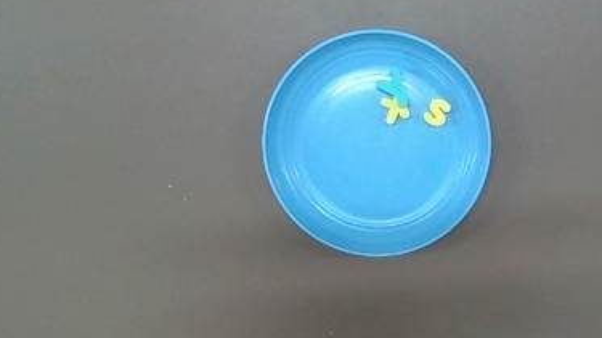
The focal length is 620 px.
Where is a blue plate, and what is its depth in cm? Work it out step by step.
Pixel: (371, 178)
Edges: (264, 143), (490, 143)
Span in pixels = 490 - 264 = 226 px
Actual span ≈ 19.5 cm
Distance = focal length * actual span / span in pixels = 620 * 19.5 / 226 = 53.5 cm
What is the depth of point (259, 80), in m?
0.558
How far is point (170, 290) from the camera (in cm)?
58.9
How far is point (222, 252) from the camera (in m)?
0.581
